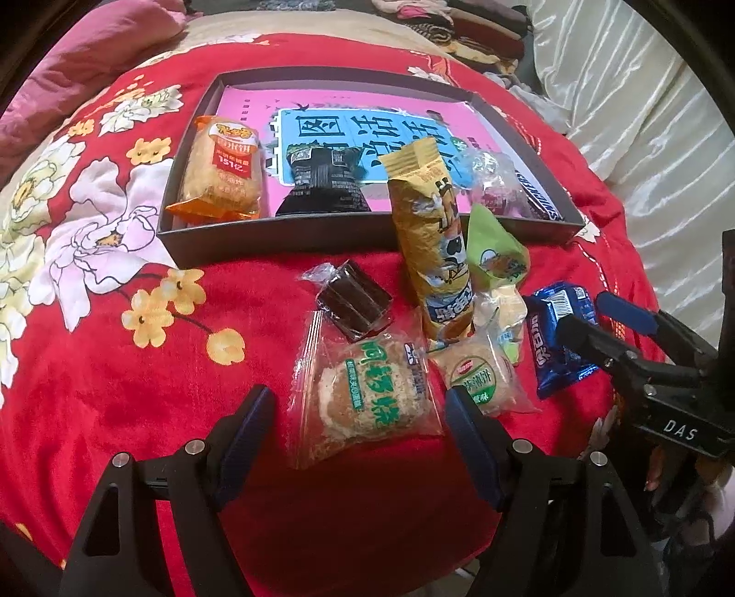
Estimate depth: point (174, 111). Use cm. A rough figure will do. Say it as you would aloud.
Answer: seventeen centimetres
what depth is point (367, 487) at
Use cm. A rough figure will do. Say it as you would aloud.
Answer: eleven centimetres
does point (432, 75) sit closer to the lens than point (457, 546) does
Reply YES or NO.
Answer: NO
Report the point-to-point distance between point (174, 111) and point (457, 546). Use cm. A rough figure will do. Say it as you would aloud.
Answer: thirty-nine centimetres
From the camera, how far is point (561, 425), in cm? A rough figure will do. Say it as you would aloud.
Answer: fourteen centimetres
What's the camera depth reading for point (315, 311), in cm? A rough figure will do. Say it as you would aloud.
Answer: thirteen centimetres
